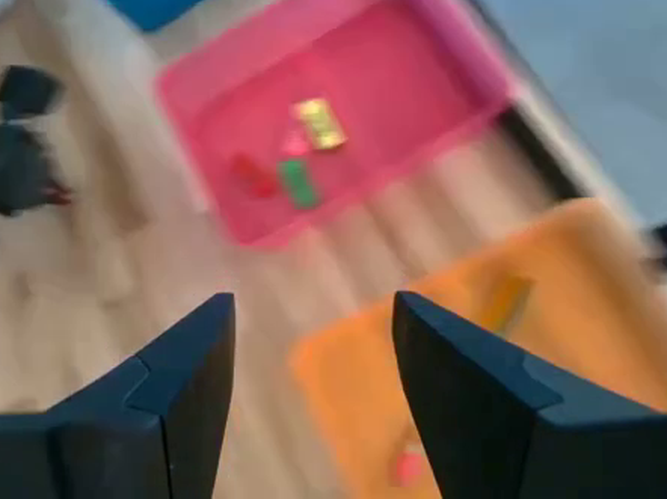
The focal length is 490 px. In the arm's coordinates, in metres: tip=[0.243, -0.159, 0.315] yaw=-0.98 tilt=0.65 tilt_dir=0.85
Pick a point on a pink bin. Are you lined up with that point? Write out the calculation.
Pink bin: at (365, 41)
Spot straight below the gripper: (361, 349)
Offset right in the picture: about 0.019 m
Offset up in the picture: about 0.291 m
Picture right, in the arm's axes = (cos(yaw), sin(yaw)) = (cos(-0.98), sin(-0.98)) = (0.557, -0.830)
Picture up, in the arm's axes = (-sin(yaw), cos(yaw)) = (0.830, 0.557)
Move = offset right * picture right + offset up * picture up = 0.019 * (0.557, -0.830) + 0.291 * (0.830, 0.557) = (0.252, 0.146) m
Goal = tip + move = (0.243, -0.159) + (0.252, 0.146) = (0.495, -0.013) m
Length of the move = sqrt(0.252^2 + 0.146^2) = 0.291 m
Lined up (within 0.02 m)? 0.291 >= 0.02, so no
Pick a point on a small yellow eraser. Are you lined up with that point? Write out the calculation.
Small yellow eraser: at (313, 112)
Spot straight below the gripper: (361, 349)
Offset right in the picture: about -0.034 m
Offset up in the picture: about 0.214 m
Picture right, in the arm's axes = (cos(yaw), sin(yaw)) = (cos(-0.98), sin(-0.98)) = (0.557, -0.830)
Picture up, in the arm's axes = (-sin(yaw), cos(yaw)) = (0.830, 0.557)
Move = offset right * picture right + offset up * picture up = -0.034 * (0.557, -0.830) + 0.214 * (0.830, 0.557) = (0.159, 0.147) m
Goal = tip + move = (0.243, -0.159) + (0.159, 0.147) = (0.402, -0.012) m
Length of the move = sqrt(0.159^2 + 0.147^2) = 0.217 m
Lined up (within 0.02 m)? 0.217 >= 0.02, so no
